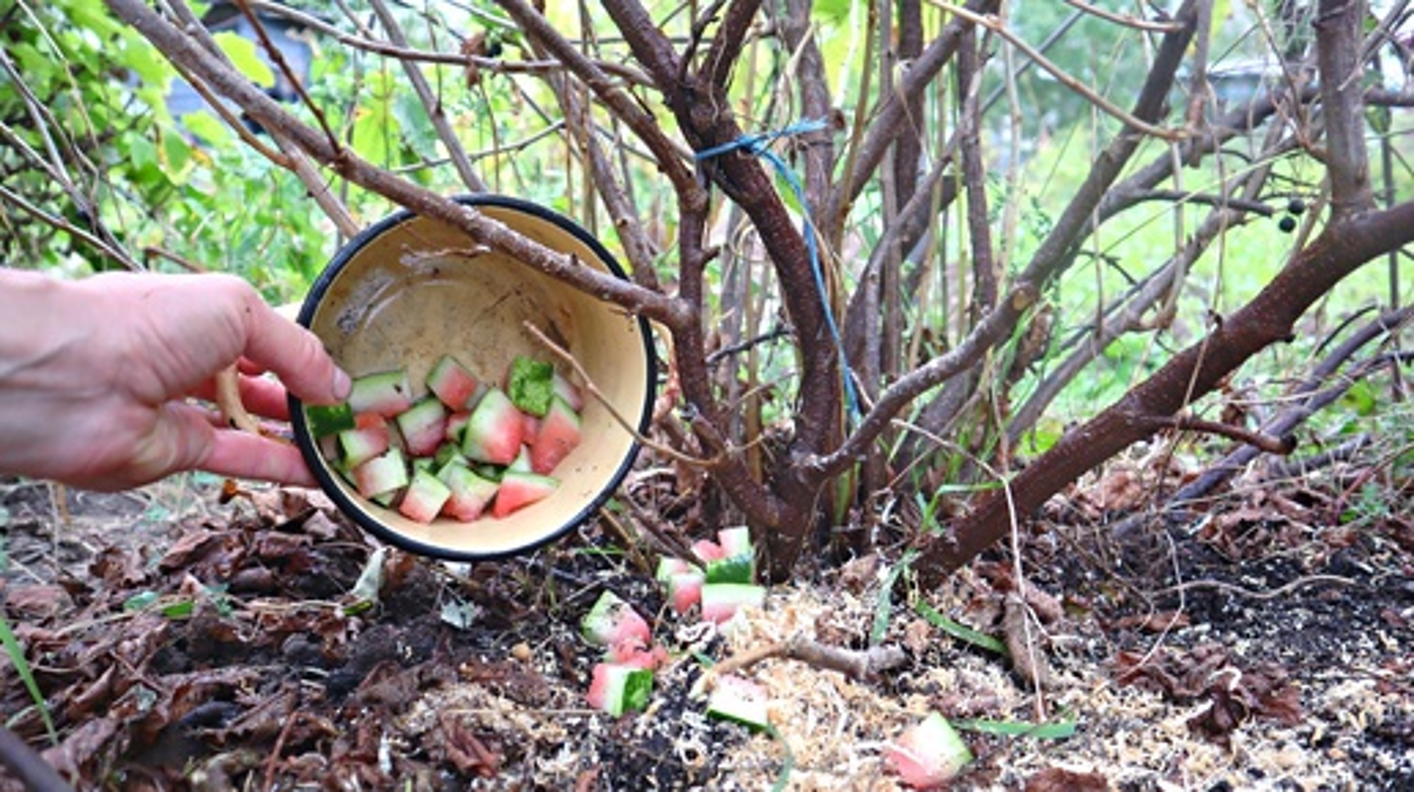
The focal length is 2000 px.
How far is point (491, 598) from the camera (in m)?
1.072
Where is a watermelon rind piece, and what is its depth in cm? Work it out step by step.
Location: (927, 755)
Edge pixels: (886, 763), (965, 744)
Apparent size = √((965 - 886)² + (763 - 744)²) = 81 px
Physical size ≈ 3.8 cm
Depth = focal length · physical size / apparent size = 2000 · 3.8 / 81 = 93.8 cm
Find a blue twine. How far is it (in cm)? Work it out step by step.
Location: (809, 231)
Edge pixels: (763, 132), (859, 412)
Apparent size = √((859 - 763)² + (412 - 132)²) = 296 px
Physical size ≈ 14.2 cm
Depth = focal length · physical size / apparent size = 2000 · 14.2 / 296 = 95.9 cm
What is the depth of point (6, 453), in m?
0.889
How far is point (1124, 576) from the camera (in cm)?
112.6
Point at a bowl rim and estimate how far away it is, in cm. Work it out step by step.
Location: (319, 459)
Edge pixels: (415, 552), (519, 198)
Apparent size = √((519 - 415)² + (552 - 198)²) = 369 px
Physical size ≈ 17.7 cm
Depth = focal length · physical size / apparent size = 2000 · 17.7 / 369 = 95.9 cm
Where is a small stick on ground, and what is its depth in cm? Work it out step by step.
Location: (812, 659)
Edge pixels: (708, 670), (905, 659)
Apparent size = √((905 - 708)² + (670 - 659)²) = 197 px
Physical size ≈ 9.1 cm
Depth = focal length · physical size / apparent size = 2000 · 9.1 / 197 = 92.4 cm
